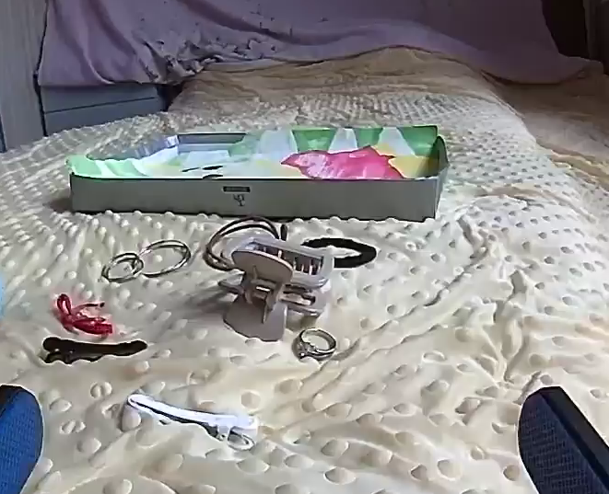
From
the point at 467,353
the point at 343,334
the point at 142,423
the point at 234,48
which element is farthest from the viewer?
the point at 234,48

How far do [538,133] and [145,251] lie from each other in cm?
86.3

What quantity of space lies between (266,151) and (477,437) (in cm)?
52.5

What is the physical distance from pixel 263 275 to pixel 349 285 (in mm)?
74

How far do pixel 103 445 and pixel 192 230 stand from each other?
0.844 feet

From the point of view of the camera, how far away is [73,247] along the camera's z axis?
424 millimetres

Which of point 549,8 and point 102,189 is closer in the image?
point 102,189

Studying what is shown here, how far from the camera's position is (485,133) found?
763 millimetres

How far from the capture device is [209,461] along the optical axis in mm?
188

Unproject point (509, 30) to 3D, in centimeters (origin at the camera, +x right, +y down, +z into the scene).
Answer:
(71.3, -73.7, 176.1)

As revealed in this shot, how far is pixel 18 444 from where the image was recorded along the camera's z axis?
3.78 inches

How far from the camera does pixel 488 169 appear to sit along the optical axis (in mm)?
579

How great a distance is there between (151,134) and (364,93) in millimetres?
549

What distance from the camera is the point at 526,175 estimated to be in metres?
0.562

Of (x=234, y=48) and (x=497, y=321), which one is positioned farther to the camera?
(x=234, y=48)

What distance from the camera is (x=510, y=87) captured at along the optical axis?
1.482 m

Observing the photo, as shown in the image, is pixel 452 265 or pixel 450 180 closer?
pixel 452 265

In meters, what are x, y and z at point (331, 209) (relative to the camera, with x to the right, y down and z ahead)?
(0.021, -0.030, 0.447)

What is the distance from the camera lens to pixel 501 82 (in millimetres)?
1509

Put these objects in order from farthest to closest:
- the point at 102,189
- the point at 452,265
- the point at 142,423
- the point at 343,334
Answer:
the point at 102,189 → the point at 452,265 → the point at 343,334 → the point at 142,423

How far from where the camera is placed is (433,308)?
31.2 cm

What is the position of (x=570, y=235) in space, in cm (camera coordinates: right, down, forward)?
(20.8, -0.7, 40.8)

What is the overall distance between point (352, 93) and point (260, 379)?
3.551ft
